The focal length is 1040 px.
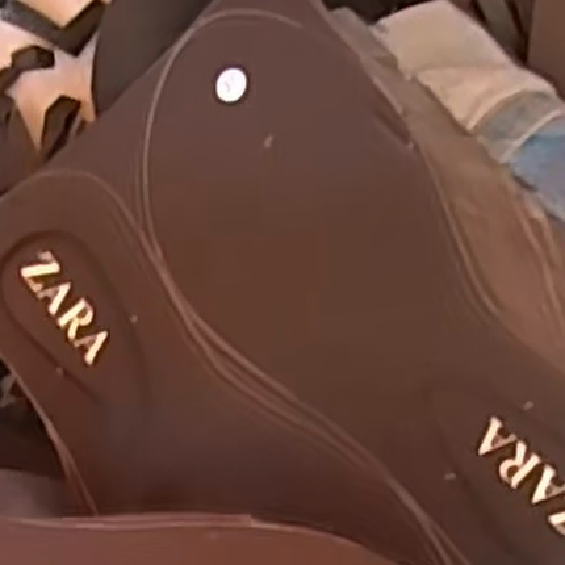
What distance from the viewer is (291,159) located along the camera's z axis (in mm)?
386

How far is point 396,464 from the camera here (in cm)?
36.2

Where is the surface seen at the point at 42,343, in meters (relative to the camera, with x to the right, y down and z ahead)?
(-0.091, 0.023, 0.386)

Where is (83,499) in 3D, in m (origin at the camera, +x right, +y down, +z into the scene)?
(-0.073, 0.080, 0.370)

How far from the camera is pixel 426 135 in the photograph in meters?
0.381

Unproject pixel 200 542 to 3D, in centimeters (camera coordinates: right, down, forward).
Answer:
(-2.2, 6.9, 27.0)

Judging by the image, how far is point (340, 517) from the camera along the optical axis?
14.25 inches

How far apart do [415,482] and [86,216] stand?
156 mm

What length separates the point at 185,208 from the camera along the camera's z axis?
0.389 meters

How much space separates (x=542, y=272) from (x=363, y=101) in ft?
0.284

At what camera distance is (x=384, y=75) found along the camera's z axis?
38.4 centimetres

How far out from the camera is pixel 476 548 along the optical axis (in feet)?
1.155

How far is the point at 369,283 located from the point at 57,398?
0.123 meters

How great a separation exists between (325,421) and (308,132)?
4.09 inches

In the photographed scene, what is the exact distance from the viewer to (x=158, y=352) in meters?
0.383

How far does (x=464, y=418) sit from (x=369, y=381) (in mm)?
35

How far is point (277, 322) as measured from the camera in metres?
0.379

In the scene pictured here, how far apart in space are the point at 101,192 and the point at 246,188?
0.055 meters
